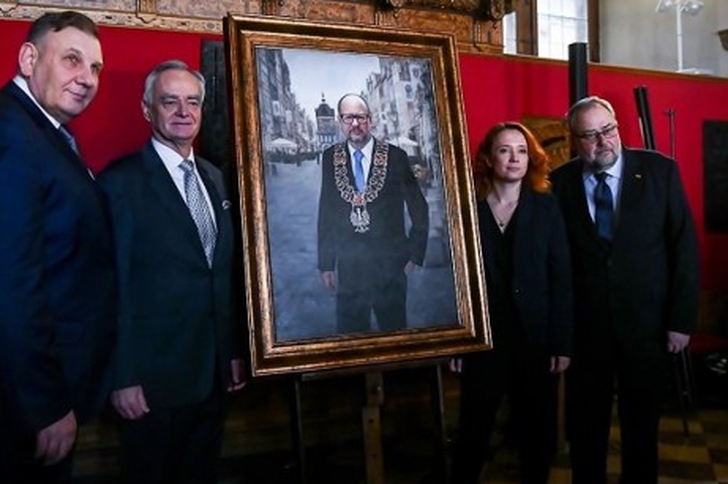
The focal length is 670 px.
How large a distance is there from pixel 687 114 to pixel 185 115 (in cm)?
502

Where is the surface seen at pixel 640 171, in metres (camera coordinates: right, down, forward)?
(0.99, -0.26, 2.48)

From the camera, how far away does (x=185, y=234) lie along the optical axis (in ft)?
6.40

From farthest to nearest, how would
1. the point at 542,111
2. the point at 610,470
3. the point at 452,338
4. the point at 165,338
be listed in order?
the point at 542,111
the point at 610,470
the point at 452,338
the point at 165,338

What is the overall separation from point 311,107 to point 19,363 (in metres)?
1.22

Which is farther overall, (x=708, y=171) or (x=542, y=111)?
(x=708, y=171)

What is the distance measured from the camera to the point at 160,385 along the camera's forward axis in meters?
1.89

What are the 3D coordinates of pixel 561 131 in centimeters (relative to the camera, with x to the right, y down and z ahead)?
(143, -81, 498)

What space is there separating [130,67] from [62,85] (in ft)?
7.16

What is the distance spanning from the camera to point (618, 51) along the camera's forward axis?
22.8 feet

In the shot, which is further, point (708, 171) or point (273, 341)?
point (708, 171)

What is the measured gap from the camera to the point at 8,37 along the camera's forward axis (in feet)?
10.8

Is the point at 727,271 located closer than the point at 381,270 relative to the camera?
No

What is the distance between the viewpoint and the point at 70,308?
4.87 feet

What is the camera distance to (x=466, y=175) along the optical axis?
7.73 feet

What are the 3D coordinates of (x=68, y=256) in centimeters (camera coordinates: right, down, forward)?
(-67, 3, 147)

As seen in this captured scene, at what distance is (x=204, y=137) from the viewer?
3164mm

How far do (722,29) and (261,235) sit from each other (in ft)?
19.3

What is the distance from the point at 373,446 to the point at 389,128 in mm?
1067

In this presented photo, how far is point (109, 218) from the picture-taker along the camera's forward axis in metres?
1.77

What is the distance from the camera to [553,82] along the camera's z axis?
5039 mm

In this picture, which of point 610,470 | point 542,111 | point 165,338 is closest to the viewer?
point 165,338

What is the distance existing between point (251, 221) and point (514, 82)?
10.8 feet
